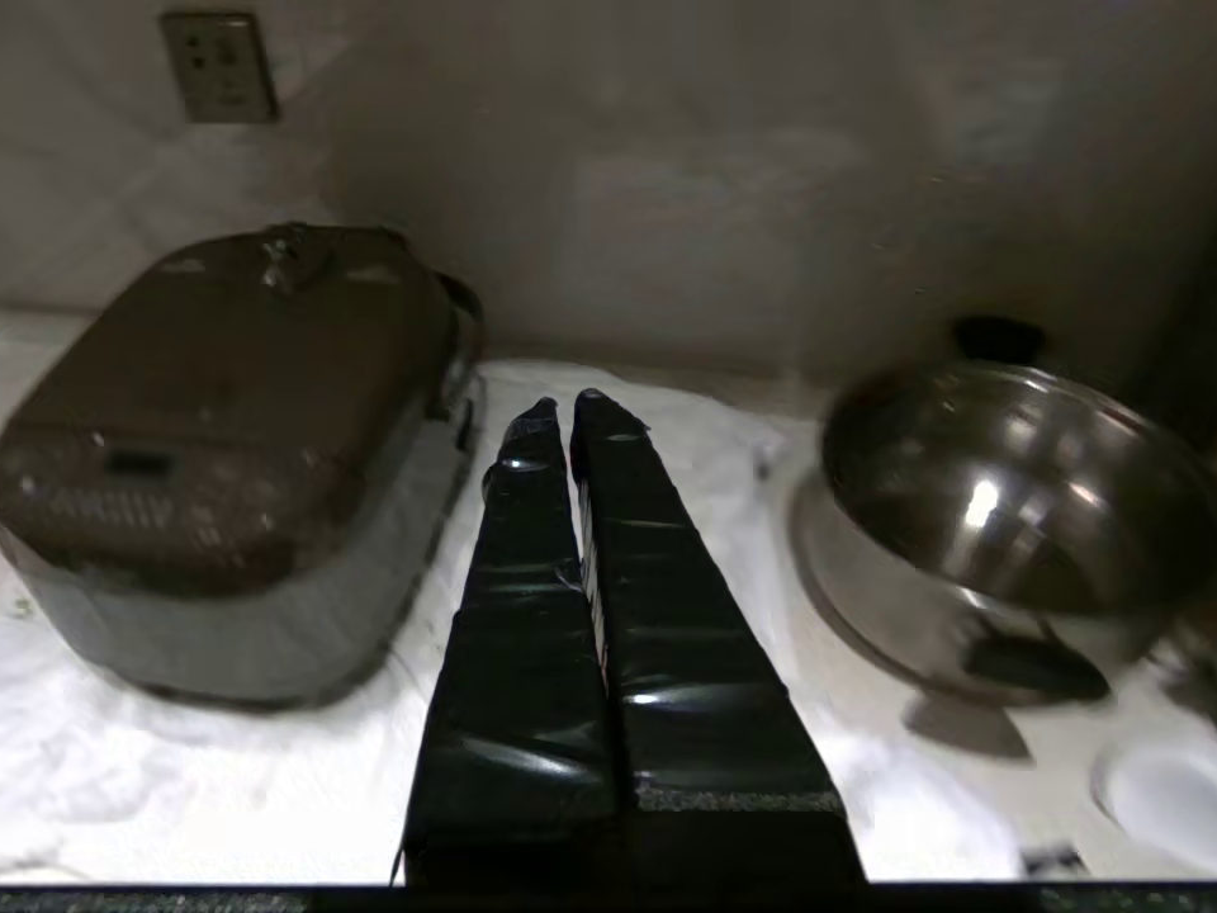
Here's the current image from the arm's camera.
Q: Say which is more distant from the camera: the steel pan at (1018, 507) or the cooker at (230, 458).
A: Probably the steel pan.
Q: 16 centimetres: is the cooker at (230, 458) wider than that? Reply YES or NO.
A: YES
